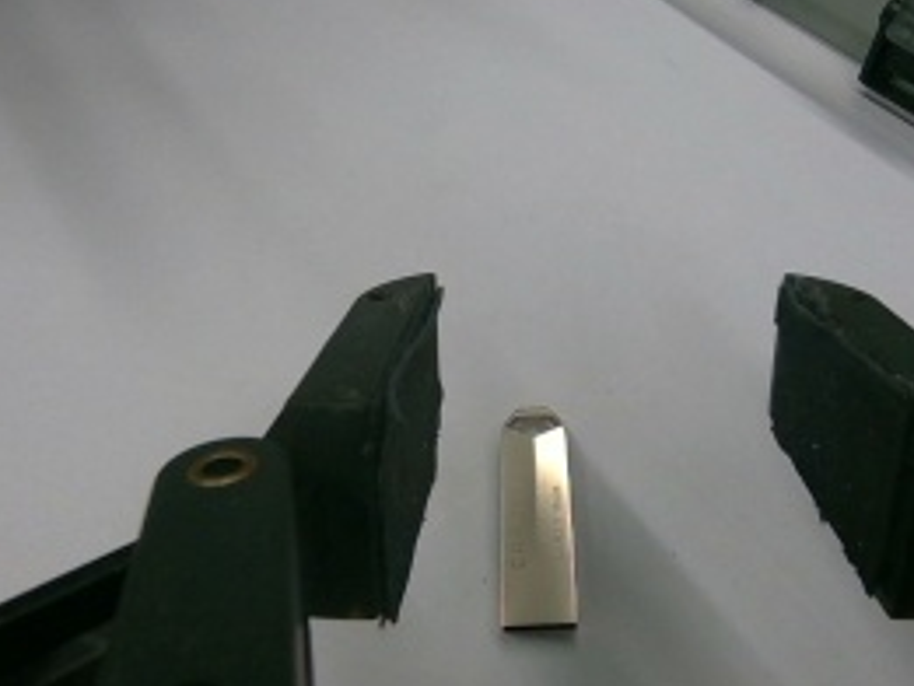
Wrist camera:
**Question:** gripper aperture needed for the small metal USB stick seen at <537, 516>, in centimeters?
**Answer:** 1.2 cm

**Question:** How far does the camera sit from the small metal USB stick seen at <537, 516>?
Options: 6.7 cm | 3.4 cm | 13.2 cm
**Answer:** 13.2 cm

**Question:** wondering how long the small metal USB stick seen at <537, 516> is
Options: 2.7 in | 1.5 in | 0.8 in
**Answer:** 1.5 in

